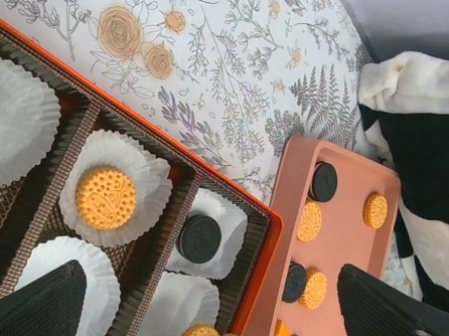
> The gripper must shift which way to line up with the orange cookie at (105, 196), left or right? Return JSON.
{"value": "left"}
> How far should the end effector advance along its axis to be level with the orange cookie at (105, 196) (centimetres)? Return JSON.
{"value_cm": 14.0}
